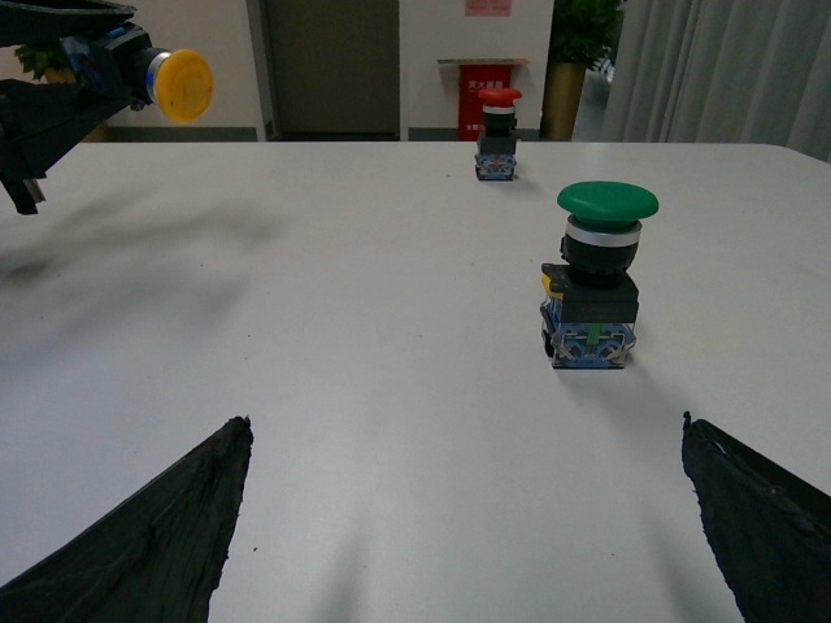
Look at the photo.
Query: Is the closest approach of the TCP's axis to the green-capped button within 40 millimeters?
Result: no
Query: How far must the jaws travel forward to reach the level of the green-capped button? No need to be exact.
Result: Estimated 118 millimeters.
